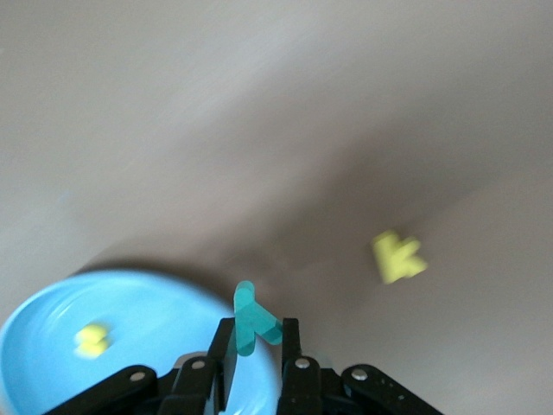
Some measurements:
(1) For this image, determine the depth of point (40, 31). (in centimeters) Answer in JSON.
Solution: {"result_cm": 18.4}
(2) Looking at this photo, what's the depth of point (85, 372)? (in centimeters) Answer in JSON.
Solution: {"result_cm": 25.2}
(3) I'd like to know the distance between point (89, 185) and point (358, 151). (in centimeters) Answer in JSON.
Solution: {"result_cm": 16.9}
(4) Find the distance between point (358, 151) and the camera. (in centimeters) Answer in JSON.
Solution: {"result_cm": 20.2}
